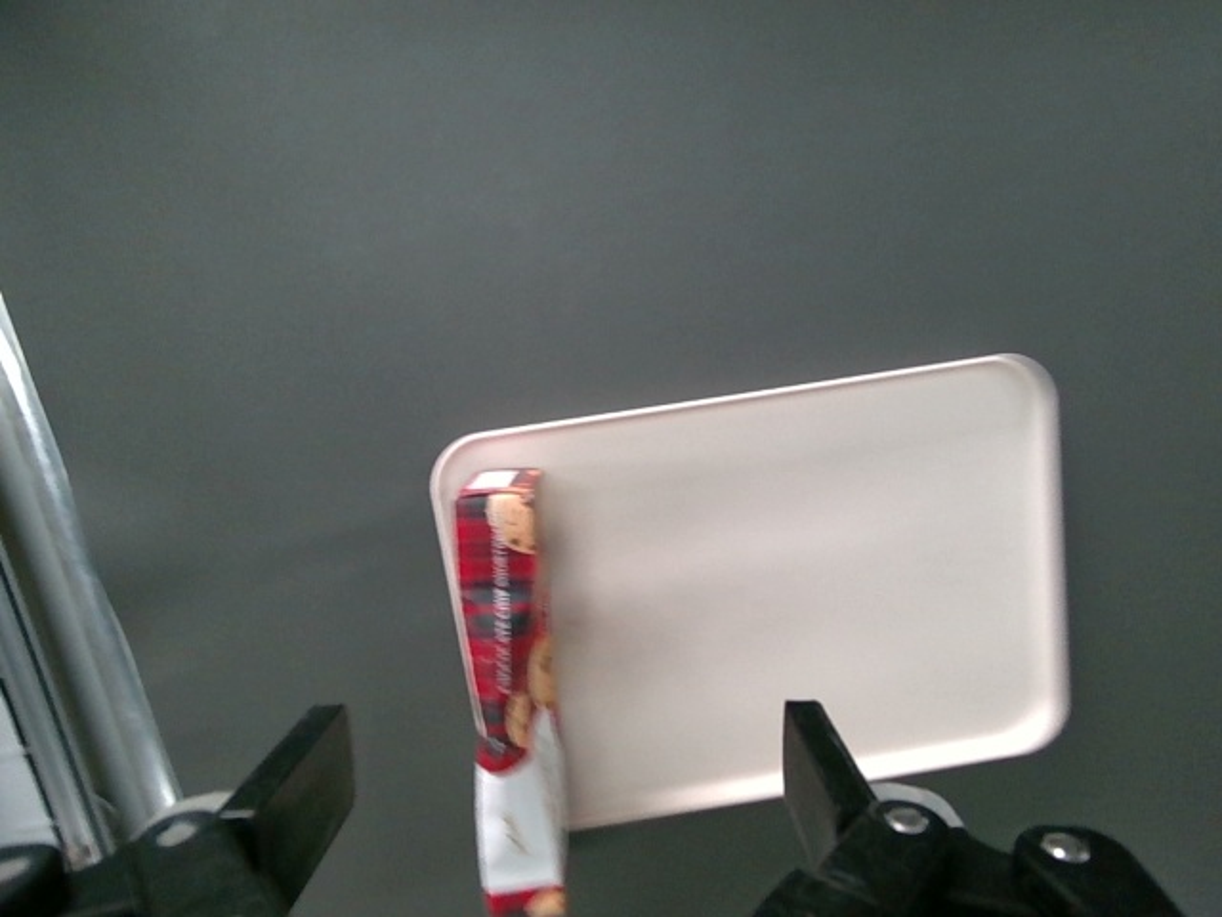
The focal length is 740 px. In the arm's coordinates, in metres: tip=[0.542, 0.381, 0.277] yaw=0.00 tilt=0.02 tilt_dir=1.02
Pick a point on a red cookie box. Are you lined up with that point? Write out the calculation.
Red cookie box: pixel (510, 652)
Spot straight below the gripper: (587, 488)
Offset right in the picture ≈ -0.039 m
Offset up in the picture ≈ -0.069 m
Picture right, in the arm's axes = (cos(yaw), sin(yaw)) = (cos(0.00), sin(0.00)) = (1.000, 0.000)
Picture up, in the arm's axes = (-sin(yaw), cos(yaw)) = (0.000, 1.000)
Move = offset right · picture right + offset up · picture up = -0.039 · (1.000, 0.000) + (-0.069) · (0.000, 1.000) = (-0.039, -0.069) m
New position = tip + move = (0.542, 0.381) + (-0.039, -0.069) = (0.503, 0.312) m
Distance to move = √((-0.039)² + (-0.069)²) = 0.079 m
Lined up (within 0.02 m)? 0.079 ≥ 0.02, so no
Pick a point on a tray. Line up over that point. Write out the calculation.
Tray: pixel (821, 575)
Spot straight below the gripper: (587, 488)
Offset right in the picture ≈ 0.142 m
Offset up in the picture ≈ -0.058 m
Picture right, in the arm's axes = (cos(yaw), sin(yaw)) = (cos(0.00), sin(0.00)) = (1.000, 0.000)
Picture up, in the arm's axes = (-sin(yaw), cos(yaw)) = (0.000, 1.000)
Move = offset right · picture right + offset up · picture up = 0.142 · (1.000, 0.000) + (-0.058) · (0.000, 1.000) = (0.142, -0.058) m
New position = tip + move = (0.542, 0.381) + (0.142, -0.058) = (0.684, 0.323) m
Distance to move = √(0.142² + (-0.058)²) = 0.153 m
Already lined up (within 0.02 m)? 0.153 ≥ 0.02, so no
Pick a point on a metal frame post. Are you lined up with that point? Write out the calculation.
Metal frame post: pixel (77, 633)
Spot straight below the gripper: (587, 488)
Offset right in the picture ≈ -0.308 m
Offset up in the picture ≈ -0.083 m
Picture right, in the arm's axes = (cos(yaw), sin(yaw)) = (cos(0.00), sin(0.00)) = (1.000, 0.000)
Picture up, in the arm's axes = (-sin(yaw), cos(yaw)) = (0.000, 1.000)
Move = offset right · picture right + offset up · picture up = -0.308 · (1.000, 0.000) + (-0.083) · (0.000, 1.000) = (-0.308, -0.083) m
New position = tip + move = (0.542, 0.381) + (-0.308, -0.083) = (0.234, 0.298) m
Distance to move = √((-0.308)² + (-0.083)²) = 0.319 m
Lined up (within 0.02 m)? 0.319 ≥ 0.02, so no
